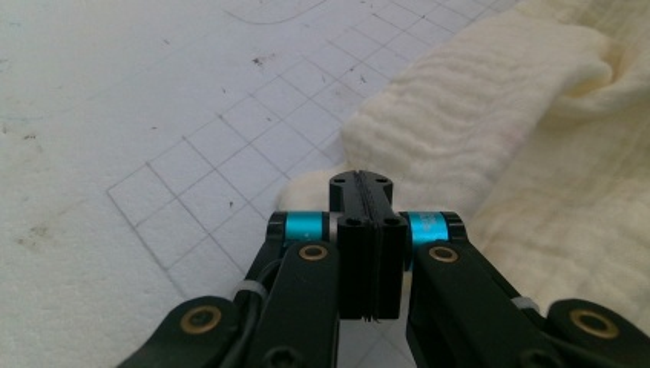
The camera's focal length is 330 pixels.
camera range to the spot at (387,241)	0.08 m.
the spot at (124,42) camera range	0.19 m.
depth reading for the spot at (403,160)	0.12 m.
true distance the spot at (124,42) to the spot at (85,89)	0.04 m.
the spot at (160,312) depth estimate	0.12 m.
